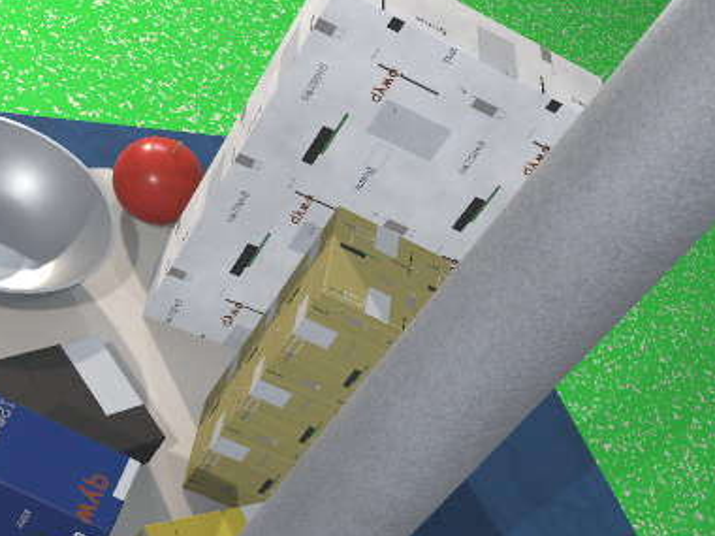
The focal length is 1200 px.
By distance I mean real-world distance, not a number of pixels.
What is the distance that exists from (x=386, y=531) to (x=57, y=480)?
6.06 inches

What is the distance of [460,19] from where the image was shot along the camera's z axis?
710 millimetres

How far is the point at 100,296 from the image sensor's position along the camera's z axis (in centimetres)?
83.1

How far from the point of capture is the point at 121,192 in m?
0.871

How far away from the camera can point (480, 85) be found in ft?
2.299

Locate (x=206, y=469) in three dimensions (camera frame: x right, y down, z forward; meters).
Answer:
(-0.092, 0.123, 0.740)

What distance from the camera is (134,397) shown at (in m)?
0.747

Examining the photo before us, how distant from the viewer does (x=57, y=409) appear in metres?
0.714

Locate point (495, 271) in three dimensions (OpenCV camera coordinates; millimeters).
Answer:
(40, 1, 345)

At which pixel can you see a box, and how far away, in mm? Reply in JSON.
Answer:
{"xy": [307, 356], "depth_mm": 669}

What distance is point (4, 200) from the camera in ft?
2.743

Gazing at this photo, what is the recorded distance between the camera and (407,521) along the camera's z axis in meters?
0.409

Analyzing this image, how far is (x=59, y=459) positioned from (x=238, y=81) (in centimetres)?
182.8
